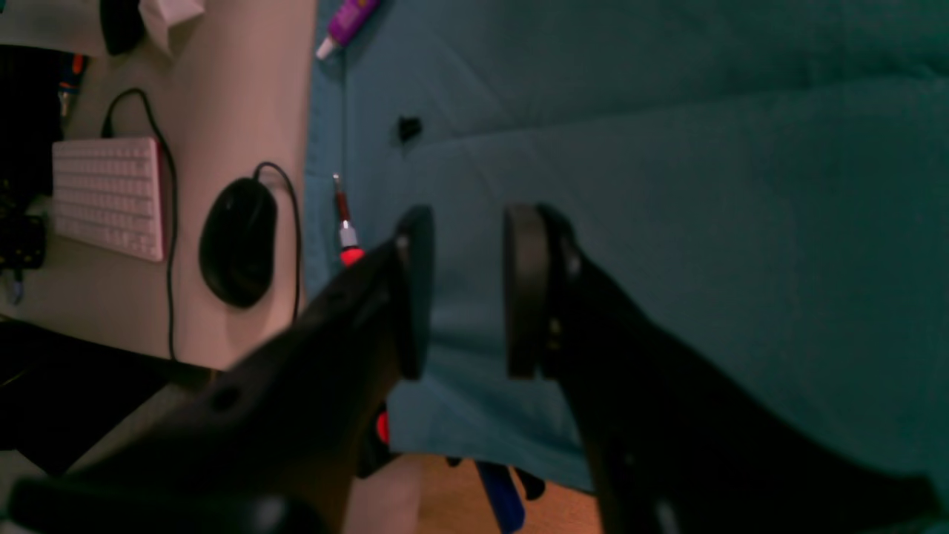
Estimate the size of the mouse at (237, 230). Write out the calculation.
True span ≈ 10.3 cm
Endpoints: (233, 306), (241, 178)
Apparent span = √((241 - 233)² + (306 - 178)²) = 128 px
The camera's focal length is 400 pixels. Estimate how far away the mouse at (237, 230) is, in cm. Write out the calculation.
Depth = focal length × true span / apparent span = 400 × 10.3 / 128 = 32.2 cm
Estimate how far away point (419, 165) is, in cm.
25.9
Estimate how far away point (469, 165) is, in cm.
24.2
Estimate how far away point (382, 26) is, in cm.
27.6
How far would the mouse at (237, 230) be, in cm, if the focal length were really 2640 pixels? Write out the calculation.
Depth = focal length × true span / apparent span = 2640 × 10.3 / 128 = 212.4 cm
